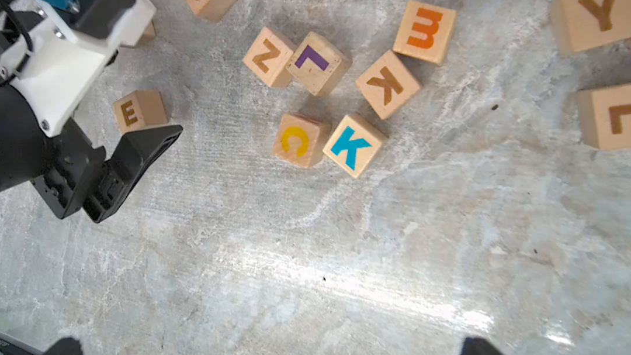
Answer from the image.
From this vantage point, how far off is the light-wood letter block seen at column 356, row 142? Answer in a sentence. I'd estimate 10.2 inches.
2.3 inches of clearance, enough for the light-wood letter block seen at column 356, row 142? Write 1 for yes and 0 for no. 1
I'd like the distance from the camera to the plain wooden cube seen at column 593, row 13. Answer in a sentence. I'd estimate 7.9 inches.
